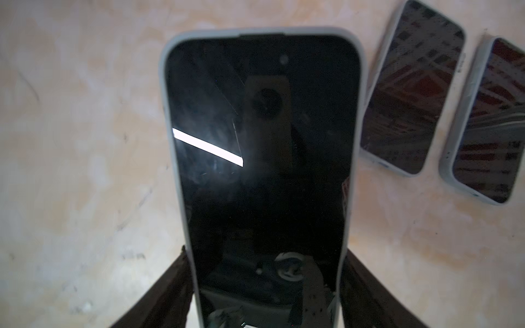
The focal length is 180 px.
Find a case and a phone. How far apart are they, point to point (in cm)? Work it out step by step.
Case: pixel (290, 31), depth ≈ 6.1 cm
Phone: pixel (420, 53), depth ≈ 16.9 cm
Gap in the image plane ≈ 14.3 cm
Depth gap = 16.9 − 6.1 = 10.8 cm
Straight-line distance = √(gap in the image plane² + depth gap²) = √(14.3² + 10.8²) = 17.9 cm
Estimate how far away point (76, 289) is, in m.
0.13
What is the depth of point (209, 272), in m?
0.08
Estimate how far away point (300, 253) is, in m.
0.08
